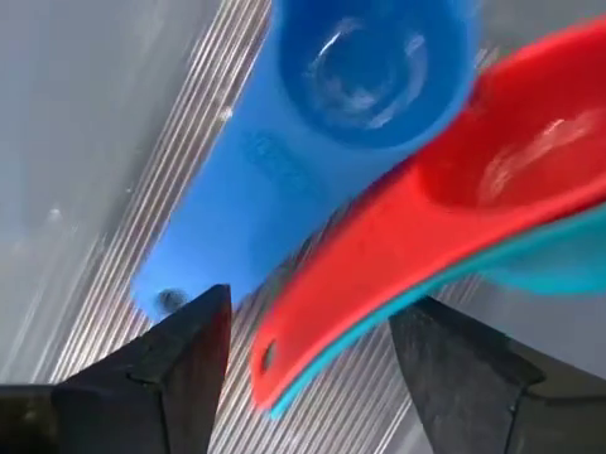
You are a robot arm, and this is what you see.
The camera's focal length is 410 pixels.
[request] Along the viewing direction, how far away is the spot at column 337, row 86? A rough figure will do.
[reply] approx. 9 cm
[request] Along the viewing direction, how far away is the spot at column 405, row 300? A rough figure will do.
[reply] approx. 8 cm
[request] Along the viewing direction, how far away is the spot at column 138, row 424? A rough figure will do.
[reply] approx. 5 cm
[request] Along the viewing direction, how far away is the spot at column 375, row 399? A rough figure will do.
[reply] approx. 14 cm
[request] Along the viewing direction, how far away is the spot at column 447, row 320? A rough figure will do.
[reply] approx. 8 cm
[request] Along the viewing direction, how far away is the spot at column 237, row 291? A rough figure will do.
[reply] approx. 12 cm
